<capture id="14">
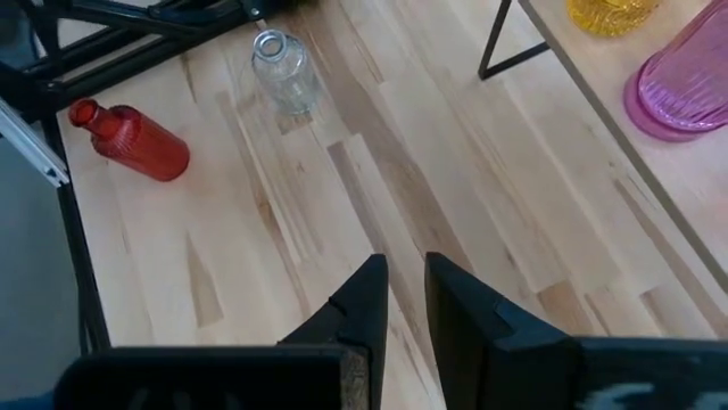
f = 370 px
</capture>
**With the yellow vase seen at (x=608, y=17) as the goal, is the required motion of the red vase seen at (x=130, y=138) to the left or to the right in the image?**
right

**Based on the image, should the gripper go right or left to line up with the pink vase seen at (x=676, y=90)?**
right

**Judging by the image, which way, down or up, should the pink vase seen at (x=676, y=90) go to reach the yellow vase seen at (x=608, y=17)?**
up

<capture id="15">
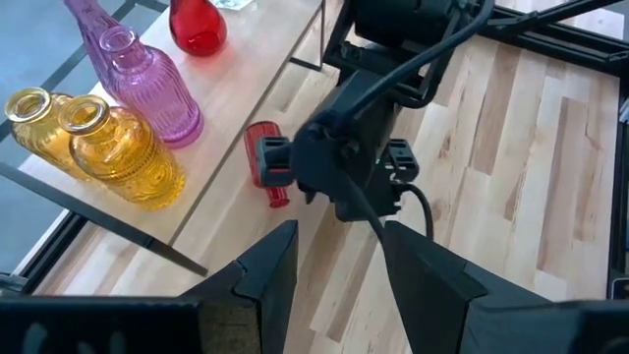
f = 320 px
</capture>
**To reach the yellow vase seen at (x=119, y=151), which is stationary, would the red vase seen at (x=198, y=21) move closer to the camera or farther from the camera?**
closer

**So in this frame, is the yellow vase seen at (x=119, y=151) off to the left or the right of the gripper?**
left

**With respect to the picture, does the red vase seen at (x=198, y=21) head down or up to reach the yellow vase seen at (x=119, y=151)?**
down

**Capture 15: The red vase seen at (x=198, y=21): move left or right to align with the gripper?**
right

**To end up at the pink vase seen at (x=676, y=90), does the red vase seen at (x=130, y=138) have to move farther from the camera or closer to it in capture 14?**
closer

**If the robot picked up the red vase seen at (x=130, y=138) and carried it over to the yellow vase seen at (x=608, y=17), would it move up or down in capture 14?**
up

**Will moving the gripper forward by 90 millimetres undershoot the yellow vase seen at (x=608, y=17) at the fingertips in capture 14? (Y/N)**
Y

